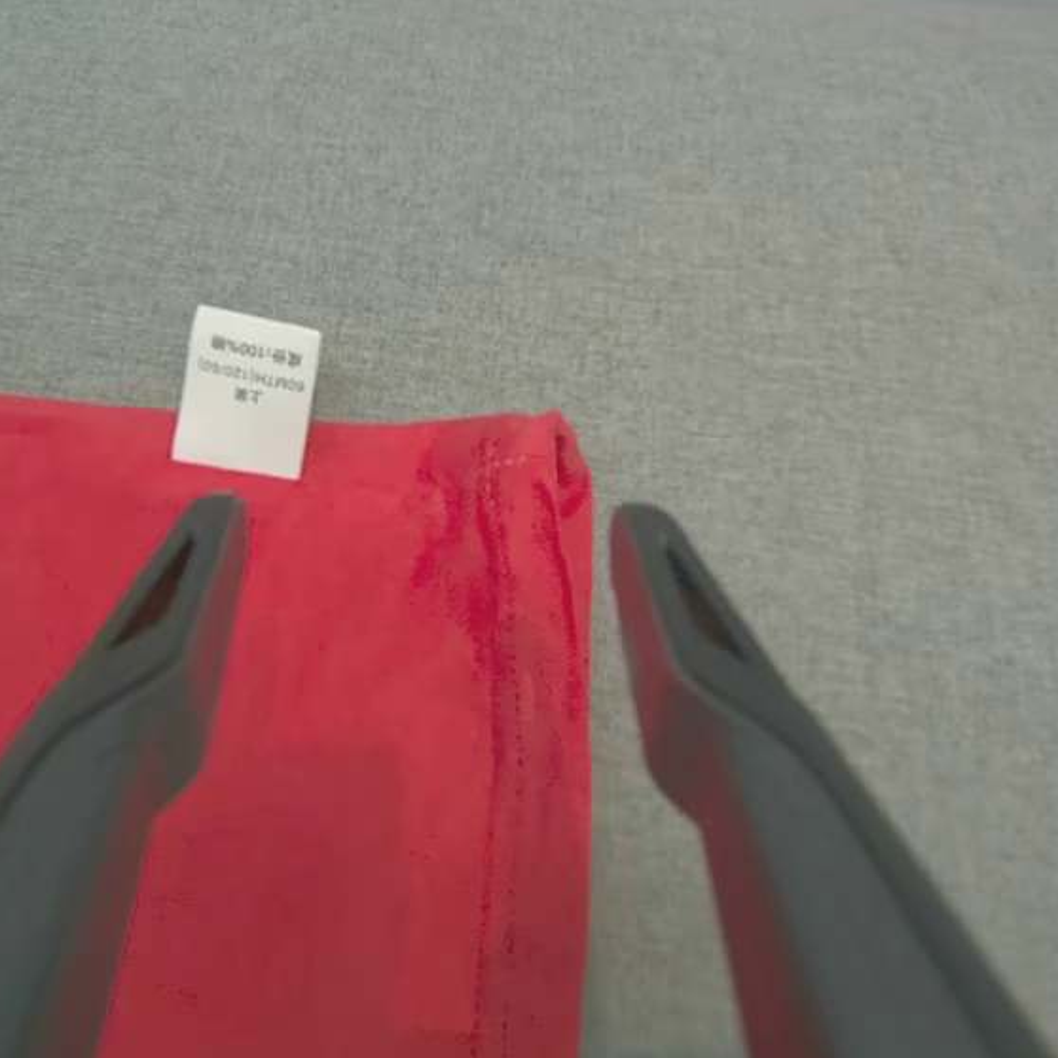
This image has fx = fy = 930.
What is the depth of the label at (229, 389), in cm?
18.5
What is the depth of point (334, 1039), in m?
0.15
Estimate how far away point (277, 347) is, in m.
0.18
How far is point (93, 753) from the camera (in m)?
0.07
